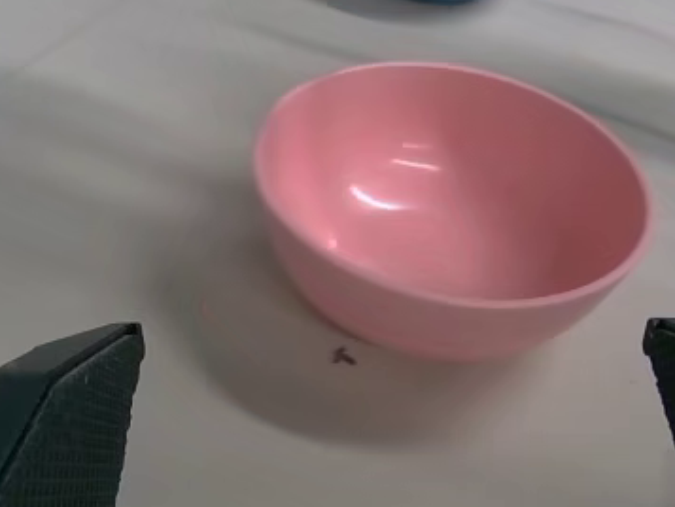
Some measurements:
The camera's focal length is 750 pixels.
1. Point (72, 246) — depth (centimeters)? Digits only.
27.6
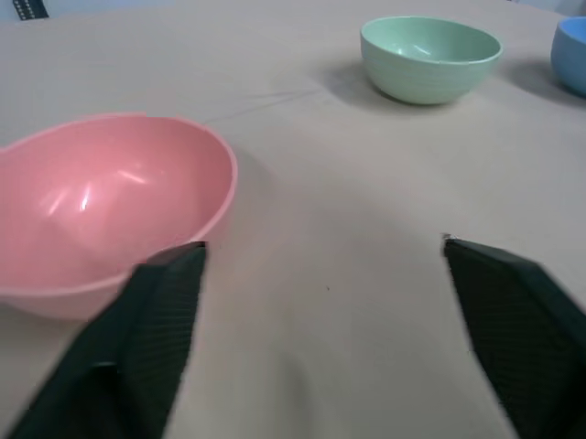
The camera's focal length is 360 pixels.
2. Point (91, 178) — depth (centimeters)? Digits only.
23.3
